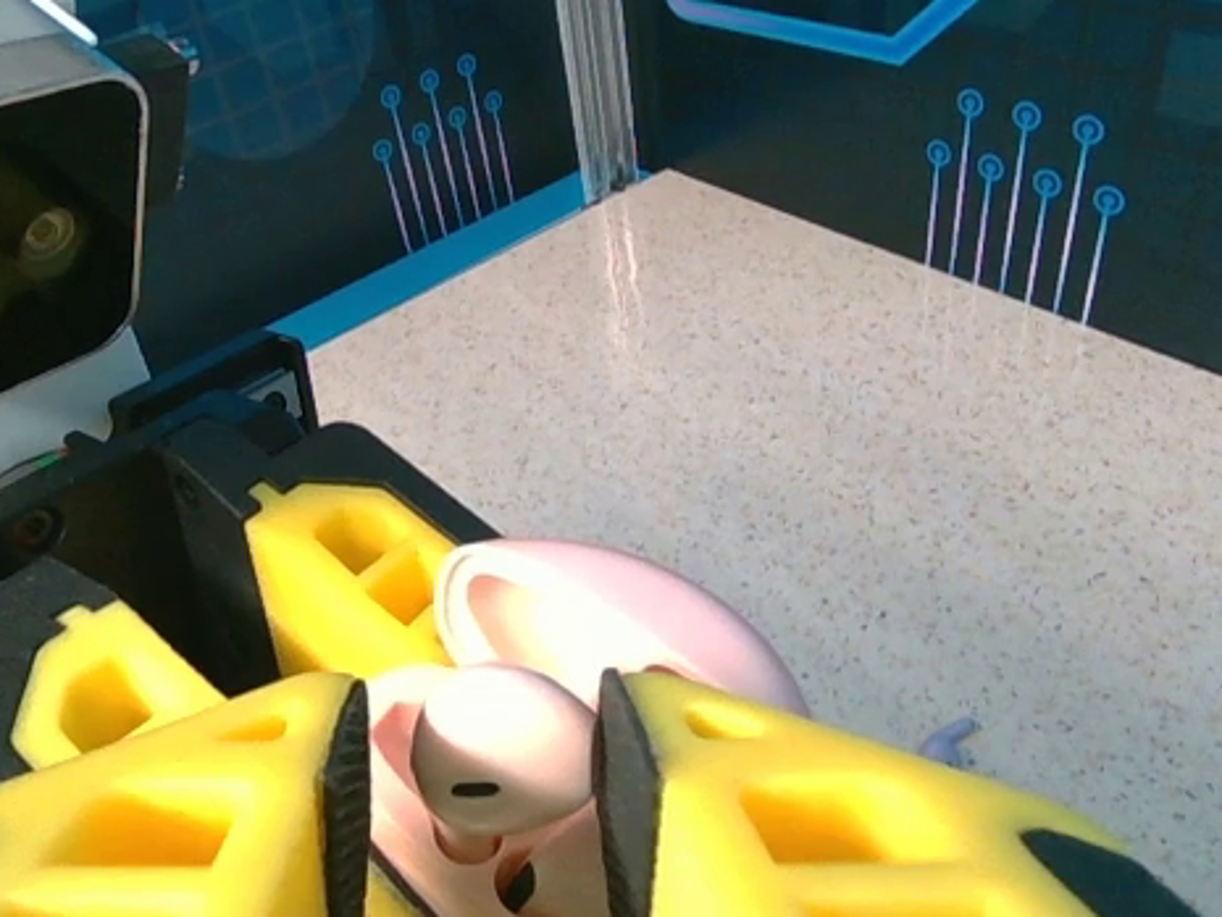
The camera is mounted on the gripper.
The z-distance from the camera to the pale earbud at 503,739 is 88 millimeters.
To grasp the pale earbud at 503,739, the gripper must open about 16 millimeters.
